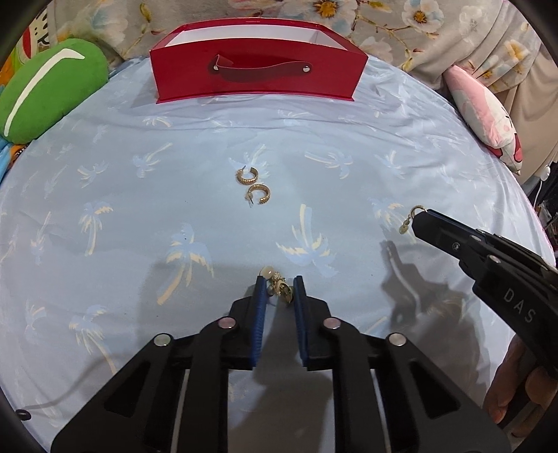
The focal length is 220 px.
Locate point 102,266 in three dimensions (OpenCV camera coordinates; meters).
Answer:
(-0.131, 0.030, 0.117)

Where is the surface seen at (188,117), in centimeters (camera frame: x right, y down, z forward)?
(-11.3, -13.5, 22.6)

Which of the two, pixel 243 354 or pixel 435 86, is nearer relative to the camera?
pixel 243 354

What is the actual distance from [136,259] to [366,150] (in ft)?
0.826

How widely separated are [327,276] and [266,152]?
5.10 inches

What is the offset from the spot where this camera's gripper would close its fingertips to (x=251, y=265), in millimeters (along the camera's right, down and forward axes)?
(-17, -10, 5)

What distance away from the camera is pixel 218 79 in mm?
250

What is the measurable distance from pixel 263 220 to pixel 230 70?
0.208 meters

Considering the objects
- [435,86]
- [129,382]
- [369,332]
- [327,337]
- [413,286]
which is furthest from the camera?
[435,86]

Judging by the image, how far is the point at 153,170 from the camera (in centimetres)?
17.1

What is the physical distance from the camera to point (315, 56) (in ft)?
0.776

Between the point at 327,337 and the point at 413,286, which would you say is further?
the point at 413,286

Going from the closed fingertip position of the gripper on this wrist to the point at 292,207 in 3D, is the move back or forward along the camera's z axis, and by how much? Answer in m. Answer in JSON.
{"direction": "forward", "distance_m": 0.035}

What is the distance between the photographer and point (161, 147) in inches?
7.50

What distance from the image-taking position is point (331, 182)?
0.186 m

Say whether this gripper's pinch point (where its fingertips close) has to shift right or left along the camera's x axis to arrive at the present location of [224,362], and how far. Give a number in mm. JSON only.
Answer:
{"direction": "left", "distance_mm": 19}

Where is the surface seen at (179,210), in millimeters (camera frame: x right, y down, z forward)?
(-76, -12, 152)

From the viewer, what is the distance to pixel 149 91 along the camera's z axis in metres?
0.277

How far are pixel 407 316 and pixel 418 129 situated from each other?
339 mm

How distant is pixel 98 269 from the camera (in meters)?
0.115

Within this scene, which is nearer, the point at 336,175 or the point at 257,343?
the point at 257,343

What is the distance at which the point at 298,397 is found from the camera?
0.302ft

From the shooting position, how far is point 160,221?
14.4 cm

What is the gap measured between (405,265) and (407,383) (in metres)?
0.123

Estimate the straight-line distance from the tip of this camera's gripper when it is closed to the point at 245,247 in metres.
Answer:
0.032

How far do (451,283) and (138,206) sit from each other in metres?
0.277

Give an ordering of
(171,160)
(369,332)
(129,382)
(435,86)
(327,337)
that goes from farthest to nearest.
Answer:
(435,86) > (171,160) > (369,332) > (327,337) > (129,382)
